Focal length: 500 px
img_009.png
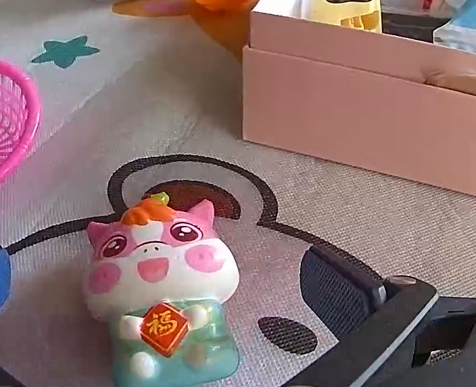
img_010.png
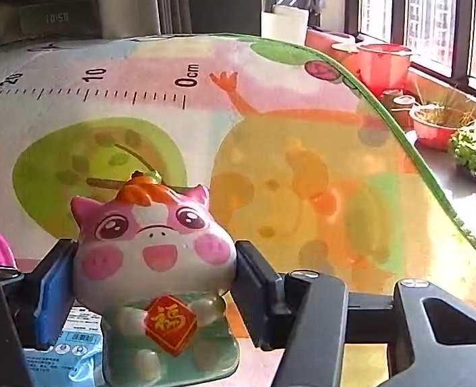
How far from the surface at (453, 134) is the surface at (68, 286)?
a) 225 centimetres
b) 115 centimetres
a)
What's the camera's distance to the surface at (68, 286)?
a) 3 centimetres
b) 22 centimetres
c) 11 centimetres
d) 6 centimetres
c)
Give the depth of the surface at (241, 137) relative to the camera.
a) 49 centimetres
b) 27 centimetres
a)
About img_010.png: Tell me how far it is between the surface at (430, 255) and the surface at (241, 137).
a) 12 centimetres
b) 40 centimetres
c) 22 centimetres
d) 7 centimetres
c)
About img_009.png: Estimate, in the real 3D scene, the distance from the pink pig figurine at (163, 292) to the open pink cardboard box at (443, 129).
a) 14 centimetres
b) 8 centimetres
a)
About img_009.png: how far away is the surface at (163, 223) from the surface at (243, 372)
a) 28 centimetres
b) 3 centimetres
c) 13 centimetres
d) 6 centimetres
d)
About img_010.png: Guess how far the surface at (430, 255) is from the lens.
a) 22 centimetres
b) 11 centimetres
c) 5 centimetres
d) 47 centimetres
d)
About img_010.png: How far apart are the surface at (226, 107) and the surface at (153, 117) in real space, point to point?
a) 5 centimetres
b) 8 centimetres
b)
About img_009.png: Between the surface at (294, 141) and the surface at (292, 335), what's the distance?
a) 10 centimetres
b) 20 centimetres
a)
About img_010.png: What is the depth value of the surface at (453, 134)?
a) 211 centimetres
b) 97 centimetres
a)
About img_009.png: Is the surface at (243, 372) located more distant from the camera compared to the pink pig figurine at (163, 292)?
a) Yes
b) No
a)
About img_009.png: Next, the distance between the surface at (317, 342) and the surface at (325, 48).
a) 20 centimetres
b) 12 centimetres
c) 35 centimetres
b)
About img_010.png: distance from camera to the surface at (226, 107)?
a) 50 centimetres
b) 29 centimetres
a)
